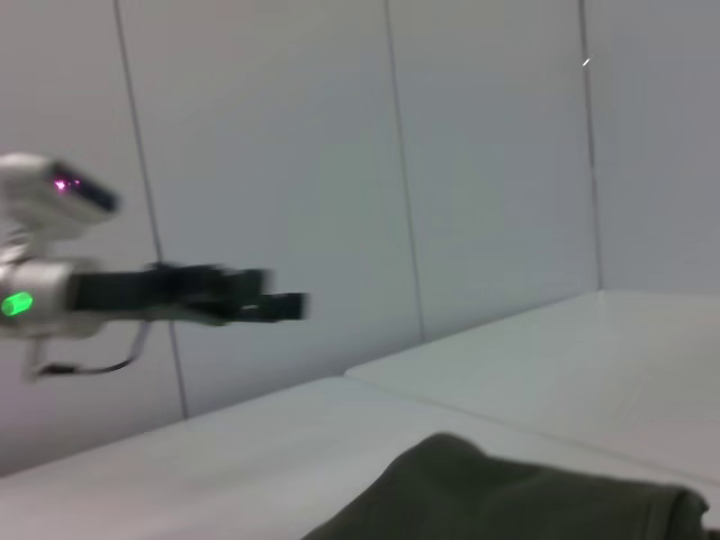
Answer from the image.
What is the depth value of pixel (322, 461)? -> Estimated at 26.1 in.
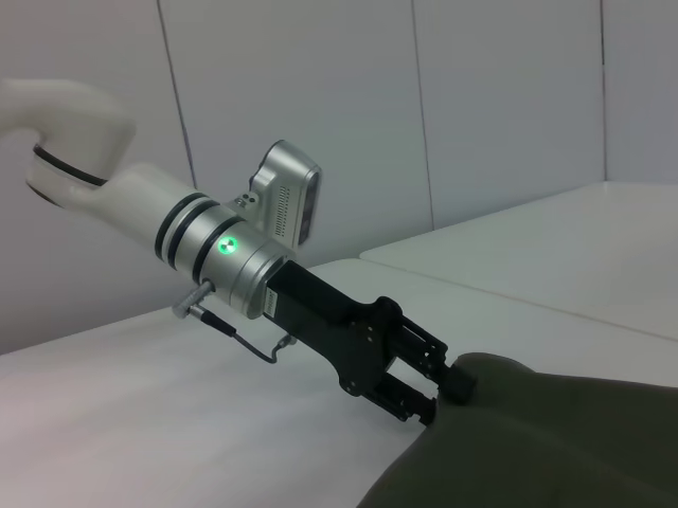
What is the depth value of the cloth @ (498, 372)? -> Estimated at 17.7 in.
